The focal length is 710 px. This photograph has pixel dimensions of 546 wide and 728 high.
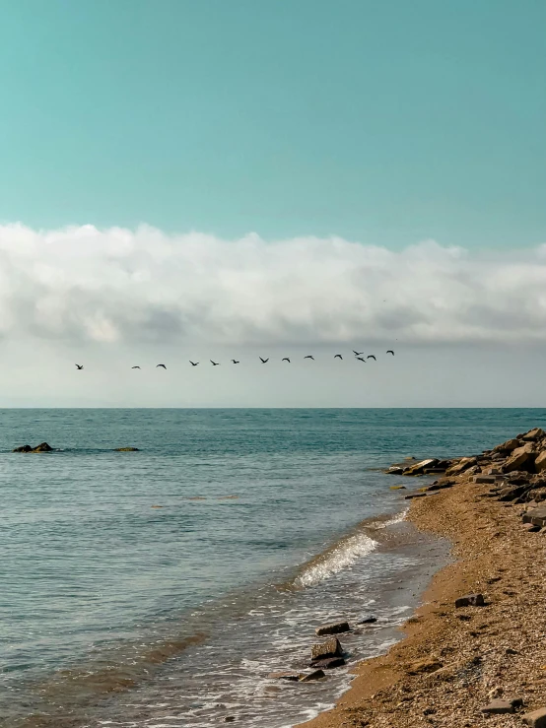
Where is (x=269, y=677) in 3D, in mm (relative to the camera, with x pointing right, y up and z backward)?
(-71, -6425, -14461)

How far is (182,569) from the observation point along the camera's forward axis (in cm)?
2439

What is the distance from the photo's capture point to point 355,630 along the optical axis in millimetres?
17062

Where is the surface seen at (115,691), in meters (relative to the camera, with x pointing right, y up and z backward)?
(-3.18, -6.62, -14.28)

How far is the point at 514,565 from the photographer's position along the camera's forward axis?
824 inches

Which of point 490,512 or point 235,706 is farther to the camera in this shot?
point 490,512

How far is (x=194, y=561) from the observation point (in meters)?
25.9

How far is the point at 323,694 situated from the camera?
1323cm

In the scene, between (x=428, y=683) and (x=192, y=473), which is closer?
(x=428, y=683)

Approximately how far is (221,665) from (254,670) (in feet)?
3.03

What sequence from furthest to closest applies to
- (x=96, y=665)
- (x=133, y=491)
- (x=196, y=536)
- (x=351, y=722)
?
(x=133, y=491)
(x=196, y=536)
(x=96, y=665)
(x=351, y=722)

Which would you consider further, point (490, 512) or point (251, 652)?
point (490, 512)

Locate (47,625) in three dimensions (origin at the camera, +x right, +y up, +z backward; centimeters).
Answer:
(-585, -678, -1831)

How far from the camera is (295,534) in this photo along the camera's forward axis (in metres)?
31.3

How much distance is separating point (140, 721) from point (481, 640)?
6.92 meters

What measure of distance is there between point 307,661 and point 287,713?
9.23 ft

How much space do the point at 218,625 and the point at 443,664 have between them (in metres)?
6.98

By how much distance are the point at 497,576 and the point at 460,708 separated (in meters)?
9.72

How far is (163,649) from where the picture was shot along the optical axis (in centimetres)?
1664

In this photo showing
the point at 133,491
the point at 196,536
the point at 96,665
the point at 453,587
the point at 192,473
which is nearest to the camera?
the point at 96,665

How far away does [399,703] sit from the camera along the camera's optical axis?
464 inches

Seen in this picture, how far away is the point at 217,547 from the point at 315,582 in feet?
22.6

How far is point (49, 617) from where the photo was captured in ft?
62.1
